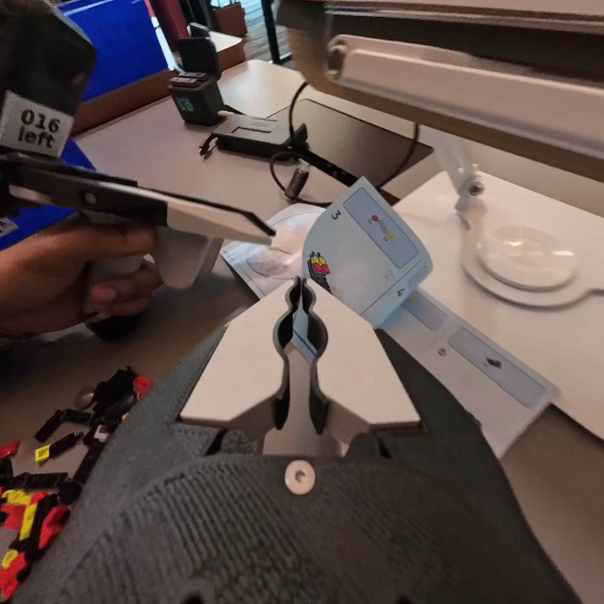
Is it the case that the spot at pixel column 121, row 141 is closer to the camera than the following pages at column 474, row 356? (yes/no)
no
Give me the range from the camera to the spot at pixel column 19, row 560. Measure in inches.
5.6 in
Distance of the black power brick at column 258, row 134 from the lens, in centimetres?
33.6 cm
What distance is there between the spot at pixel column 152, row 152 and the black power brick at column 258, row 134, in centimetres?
19.0 cm
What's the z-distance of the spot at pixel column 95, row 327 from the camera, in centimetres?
20.7 cm
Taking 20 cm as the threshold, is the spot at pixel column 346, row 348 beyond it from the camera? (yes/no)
no
